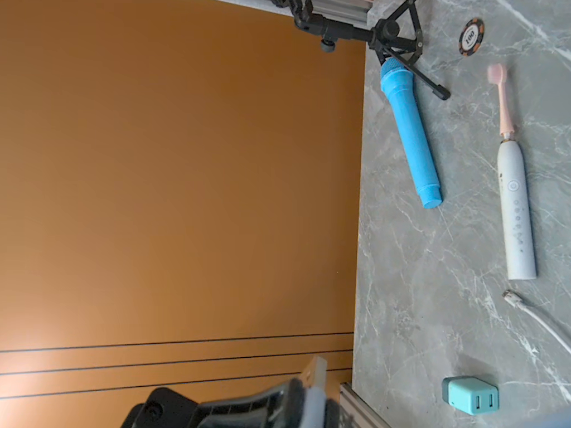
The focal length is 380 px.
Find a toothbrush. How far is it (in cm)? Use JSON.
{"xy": [508, 158], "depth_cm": 38.6}
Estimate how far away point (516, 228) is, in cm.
37.5
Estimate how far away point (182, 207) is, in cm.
69.7
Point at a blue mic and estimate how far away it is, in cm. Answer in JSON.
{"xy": [397, 79], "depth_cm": 55.7}
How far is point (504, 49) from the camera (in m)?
0.418
